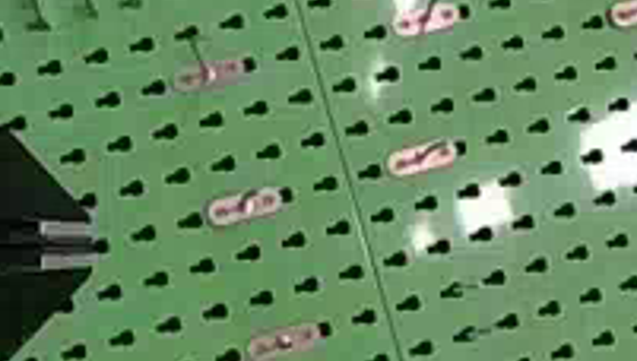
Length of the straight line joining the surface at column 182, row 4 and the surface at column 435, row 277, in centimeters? 40.4 cm.
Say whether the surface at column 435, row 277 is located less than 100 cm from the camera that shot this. Yes.
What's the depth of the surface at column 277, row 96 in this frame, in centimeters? 75.8 cm.
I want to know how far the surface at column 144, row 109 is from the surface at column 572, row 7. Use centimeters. 49.1 cm.
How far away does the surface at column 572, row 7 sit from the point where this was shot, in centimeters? 78.3 cm.
